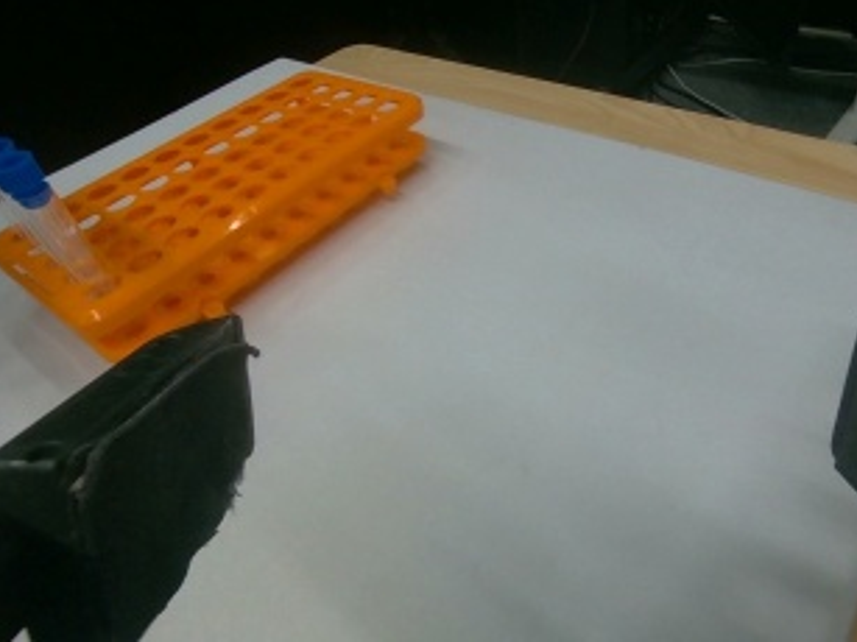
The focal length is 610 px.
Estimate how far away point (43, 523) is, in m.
0.056
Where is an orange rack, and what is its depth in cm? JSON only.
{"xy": [199, 216], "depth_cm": 32.6}
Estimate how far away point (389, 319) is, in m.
0.320
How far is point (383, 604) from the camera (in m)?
0.216
